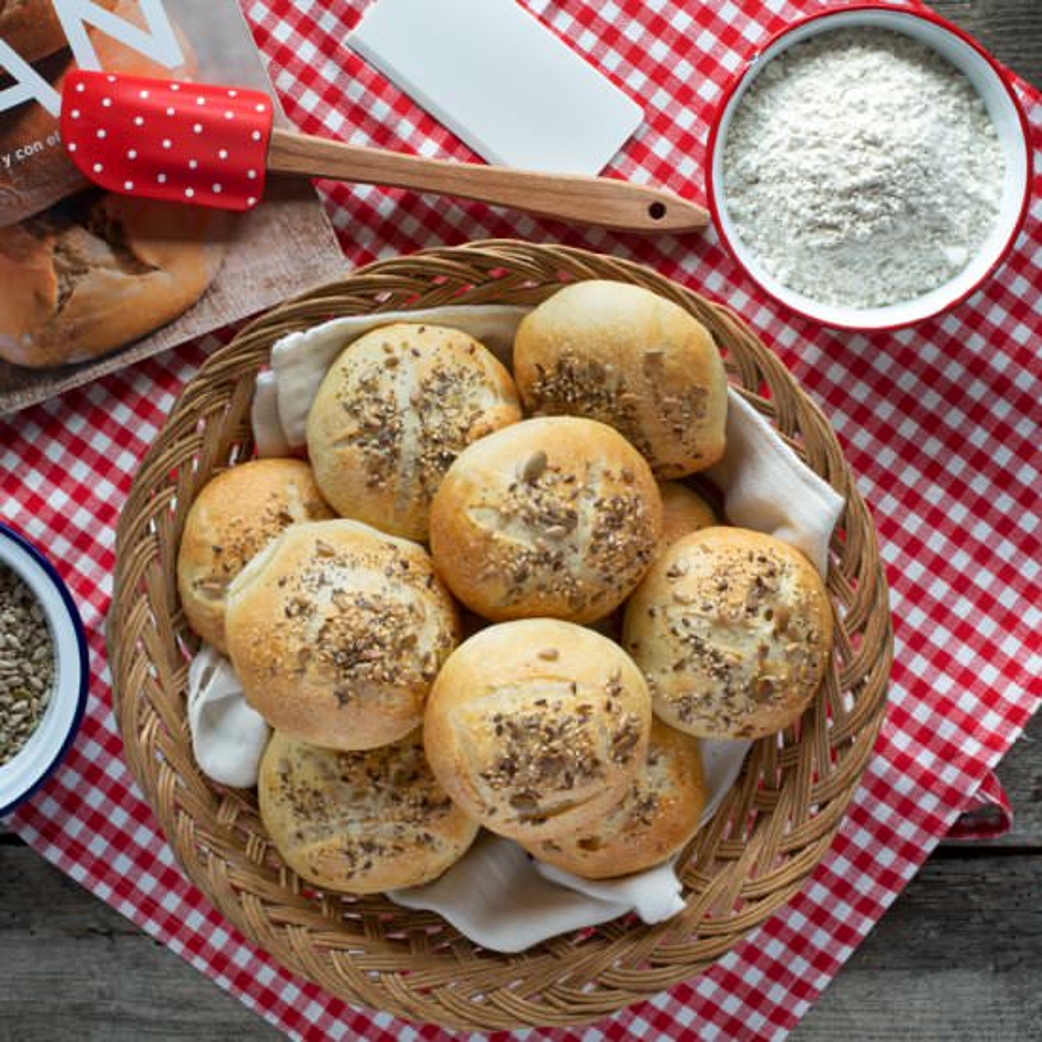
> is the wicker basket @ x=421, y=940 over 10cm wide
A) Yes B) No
A)
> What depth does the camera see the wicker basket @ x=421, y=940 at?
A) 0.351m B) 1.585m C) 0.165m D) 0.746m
D)
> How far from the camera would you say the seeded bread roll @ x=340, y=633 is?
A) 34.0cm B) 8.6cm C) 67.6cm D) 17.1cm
C)
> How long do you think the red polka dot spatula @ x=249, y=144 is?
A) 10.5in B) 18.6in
A)
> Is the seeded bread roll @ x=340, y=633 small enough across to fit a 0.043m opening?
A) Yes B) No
B)
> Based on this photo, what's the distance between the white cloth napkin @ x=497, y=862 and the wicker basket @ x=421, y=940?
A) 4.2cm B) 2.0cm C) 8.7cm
A)
